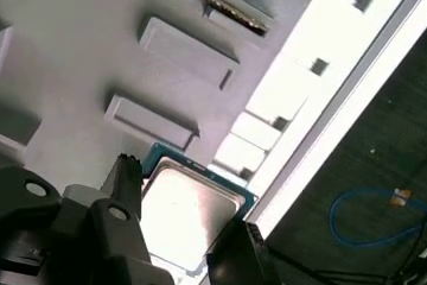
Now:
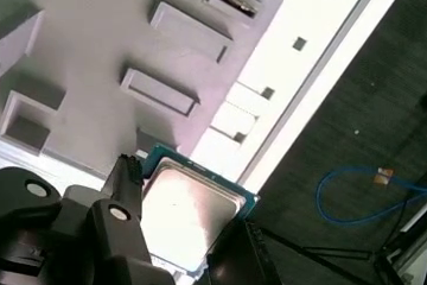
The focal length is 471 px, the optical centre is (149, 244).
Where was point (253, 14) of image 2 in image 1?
[264, 33]
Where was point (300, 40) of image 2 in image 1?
[320, 63]
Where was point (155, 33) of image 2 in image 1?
[146, 55]
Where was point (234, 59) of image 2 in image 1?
[240, 85]
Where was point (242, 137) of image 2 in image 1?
[250, 173]
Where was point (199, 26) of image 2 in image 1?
[199, 47]
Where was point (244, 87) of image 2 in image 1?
[253, 116]
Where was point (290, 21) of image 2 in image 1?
[308, 41]
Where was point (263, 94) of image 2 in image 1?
[275, 125]
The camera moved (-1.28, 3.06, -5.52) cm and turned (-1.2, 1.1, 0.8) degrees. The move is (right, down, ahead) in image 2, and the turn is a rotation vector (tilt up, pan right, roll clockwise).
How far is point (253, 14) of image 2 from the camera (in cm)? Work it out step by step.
In image 1: (264, 33)
Lens distortion: small
With the camera's turn undone = (264, 33) rotated by (1.2, -1.1, -0.8) degrees = (252, 20)
Disparity in y = 20 - 14 = 6 px, too small to triangulate
Depth by eye: about 30.2 cm
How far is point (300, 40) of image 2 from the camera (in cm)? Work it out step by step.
In image 1: (320, 63)
Lens distortion: small
With the camera's turn undone = (320, 63) rotated by (1.2, -1.1, -0.8) degrees = (309, 51)
Disparity in y = 51 - 40 = 11 px
Pixels from centre = 51 - 244 = -193 px
Depth = (focal length * move down - pixels from centre * move ahead) / disparity = (471 * 3.06 - (-193) * (-5.52)) / 11 = (1441.26 - 1065.36) / 11 = 375.9 / 11 = 34.2 cm
